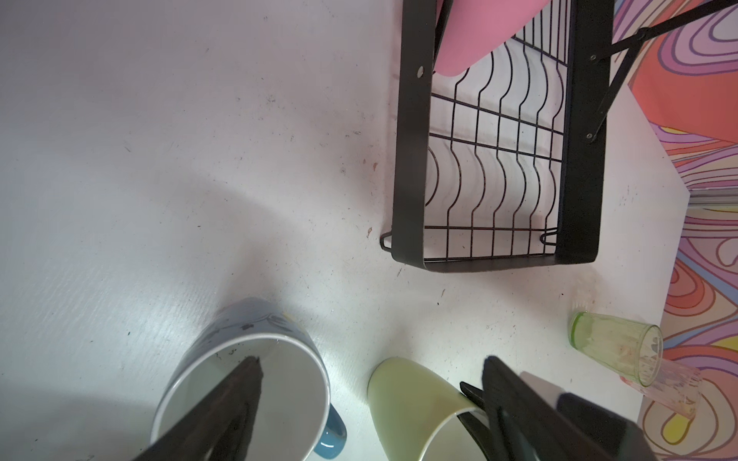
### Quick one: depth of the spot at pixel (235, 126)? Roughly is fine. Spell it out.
twenty-one centimetres

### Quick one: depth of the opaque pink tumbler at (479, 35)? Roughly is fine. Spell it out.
twenty-one centimetres

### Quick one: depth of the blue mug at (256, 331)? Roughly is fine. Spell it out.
thirteen centimetres

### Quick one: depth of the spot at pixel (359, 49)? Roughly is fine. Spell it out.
twenty-five centimetres

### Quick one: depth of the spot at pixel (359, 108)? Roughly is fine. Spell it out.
twenty-five centimetres

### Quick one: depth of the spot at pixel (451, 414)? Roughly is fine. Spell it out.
nineteen centimetres

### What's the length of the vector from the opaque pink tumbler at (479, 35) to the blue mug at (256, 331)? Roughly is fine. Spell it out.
twenty-six centimetres

